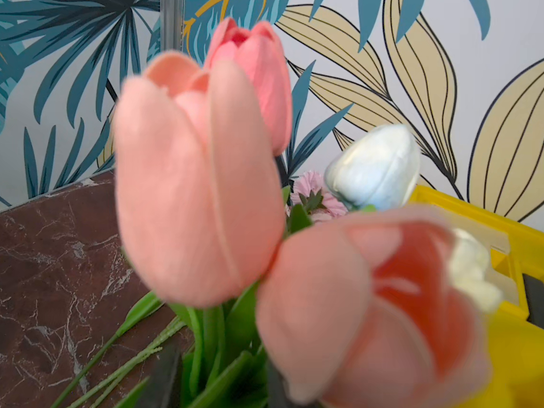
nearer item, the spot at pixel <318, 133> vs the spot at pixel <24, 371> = spot at pixel <24, 371>
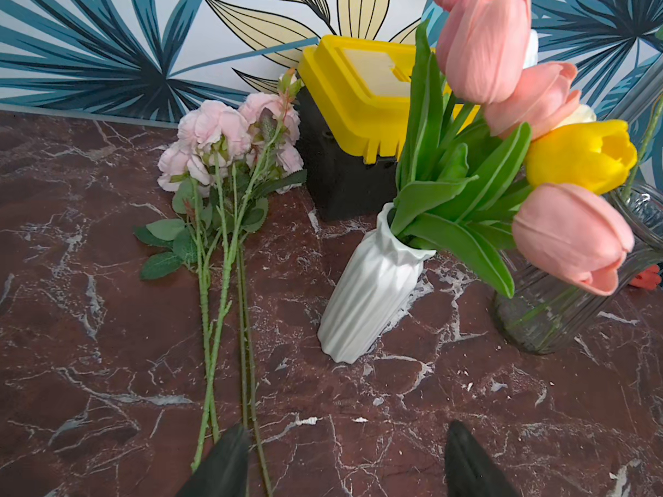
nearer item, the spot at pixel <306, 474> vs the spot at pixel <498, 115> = spot at pixel <498, 115>
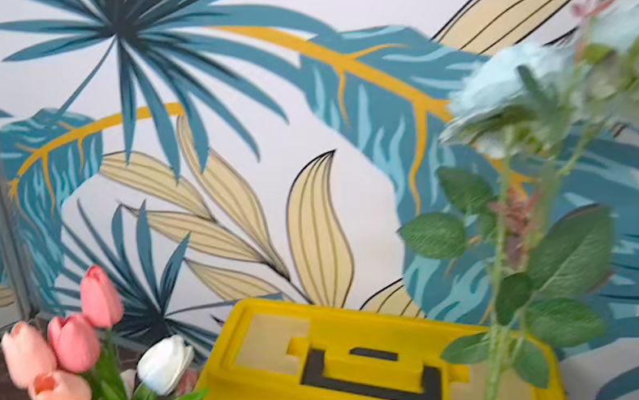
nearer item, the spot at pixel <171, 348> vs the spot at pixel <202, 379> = spot at pixel <171, 348>
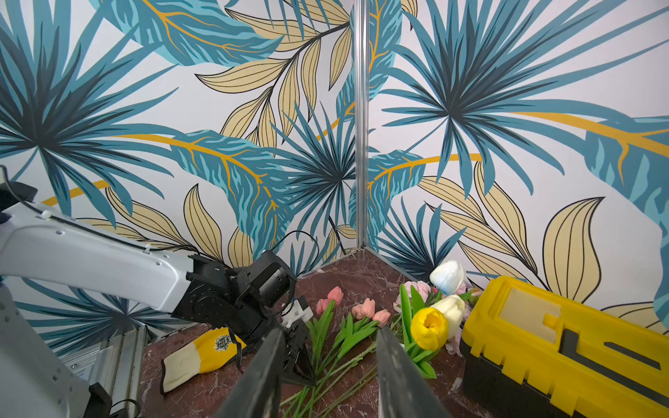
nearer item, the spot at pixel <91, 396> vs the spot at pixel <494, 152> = spot at pixel <91, 396>
